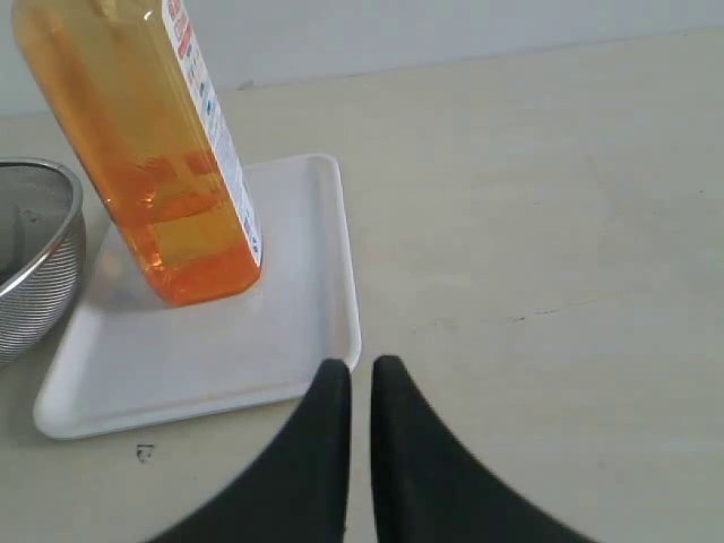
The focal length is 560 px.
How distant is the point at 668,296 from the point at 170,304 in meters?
0.317

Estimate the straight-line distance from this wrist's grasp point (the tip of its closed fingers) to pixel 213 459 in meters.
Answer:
0.204

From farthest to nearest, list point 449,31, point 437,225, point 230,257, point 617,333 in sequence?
point 449,31 > point 437,225 > point 230,257 > point 617,333

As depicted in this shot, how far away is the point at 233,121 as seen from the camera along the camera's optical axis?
60.5 centimetres

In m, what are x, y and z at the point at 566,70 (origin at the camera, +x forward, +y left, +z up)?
(0.569, -0.209, 0.180)

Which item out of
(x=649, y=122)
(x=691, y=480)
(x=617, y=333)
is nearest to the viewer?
(x=691, y=480)

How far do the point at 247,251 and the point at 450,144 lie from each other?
0.733 feet

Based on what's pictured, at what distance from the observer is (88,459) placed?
0.305 metres

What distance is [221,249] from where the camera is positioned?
356 mm

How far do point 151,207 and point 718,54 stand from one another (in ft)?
1.771

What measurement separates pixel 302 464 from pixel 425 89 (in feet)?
1.811

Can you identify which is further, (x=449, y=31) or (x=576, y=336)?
(x=449, y=31)

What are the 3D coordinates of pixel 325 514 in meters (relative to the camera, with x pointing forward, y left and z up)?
(0.065, 0.004, -0.031)

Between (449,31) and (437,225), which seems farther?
(449,31)

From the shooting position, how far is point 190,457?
296 millimetres

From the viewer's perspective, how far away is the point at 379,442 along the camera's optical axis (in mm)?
83

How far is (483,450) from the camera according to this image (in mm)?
272

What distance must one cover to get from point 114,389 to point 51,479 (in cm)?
5.7

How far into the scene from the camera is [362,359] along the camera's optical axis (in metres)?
0.327

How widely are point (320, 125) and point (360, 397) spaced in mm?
481

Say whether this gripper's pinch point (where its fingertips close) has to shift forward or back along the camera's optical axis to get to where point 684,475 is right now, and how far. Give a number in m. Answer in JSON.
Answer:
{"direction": "forward", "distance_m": 0.128}

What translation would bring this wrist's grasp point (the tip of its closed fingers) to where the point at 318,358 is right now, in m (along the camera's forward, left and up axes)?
(0.211, 0.024, -0.033)

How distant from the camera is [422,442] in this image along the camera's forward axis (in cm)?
8.2

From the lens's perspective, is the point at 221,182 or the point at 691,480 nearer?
the point at 691,480

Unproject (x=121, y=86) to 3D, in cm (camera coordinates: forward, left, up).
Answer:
(27.5, 11.6, 7.9)

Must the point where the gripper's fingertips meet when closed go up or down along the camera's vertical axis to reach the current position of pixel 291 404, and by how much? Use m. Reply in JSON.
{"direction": "down", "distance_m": 0.055}

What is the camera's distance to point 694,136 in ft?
1.459
